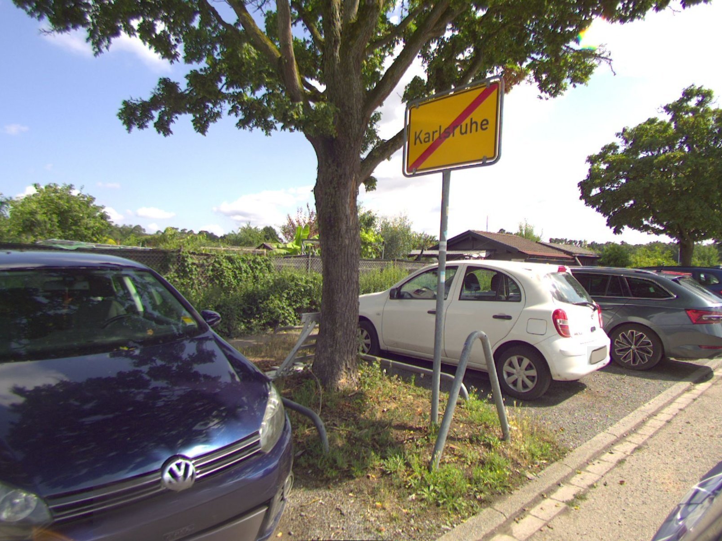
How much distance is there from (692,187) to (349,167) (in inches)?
561

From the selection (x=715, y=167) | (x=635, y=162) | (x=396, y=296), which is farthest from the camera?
(x=635, y=162)

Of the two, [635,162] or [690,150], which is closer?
[635,162]

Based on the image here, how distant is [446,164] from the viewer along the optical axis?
3.83 m

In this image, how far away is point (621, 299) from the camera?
6.91 meters

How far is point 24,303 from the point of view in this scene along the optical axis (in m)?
3.99

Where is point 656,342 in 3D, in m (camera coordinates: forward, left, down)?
(6.65, -4.29, 1.01)

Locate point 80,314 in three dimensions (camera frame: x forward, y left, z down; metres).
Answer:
(3.40, 2.17, 0.32)

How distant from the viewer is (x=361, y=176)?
4971 mm

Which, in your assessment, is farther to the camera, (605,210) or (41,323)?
(605,210)

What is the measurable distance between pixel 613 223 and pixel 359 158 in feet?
42.2

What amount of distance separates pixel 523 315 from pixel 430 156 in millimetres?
2231

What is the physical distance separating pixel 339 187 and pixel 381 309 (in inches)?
98.4

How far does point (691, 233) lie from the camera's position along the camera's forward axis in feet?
48.0

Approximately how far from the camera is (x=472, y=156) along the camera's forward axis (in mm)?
3637

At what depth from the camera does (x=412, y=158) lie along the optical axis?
4116 millimetres

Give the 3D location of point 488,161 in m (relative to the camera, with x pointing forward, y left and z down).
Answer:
(3.50, -0.99, -0.82)

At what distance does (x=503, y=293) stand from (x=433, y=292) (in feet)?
3.45

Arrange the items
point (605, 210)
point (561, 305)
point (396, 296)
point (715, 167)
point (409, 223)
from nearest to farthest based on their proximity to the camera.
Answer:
point (561, 305) < point (396, 296) < point (715, 167) < point (605, 210) < point (409, 223)

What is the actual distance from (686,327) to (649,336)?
46cm

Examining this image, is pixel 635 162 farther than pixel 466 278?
Yes

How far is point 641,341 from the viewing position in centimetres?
674

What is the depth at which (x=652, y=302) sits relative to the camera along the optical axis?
6697 millimetres
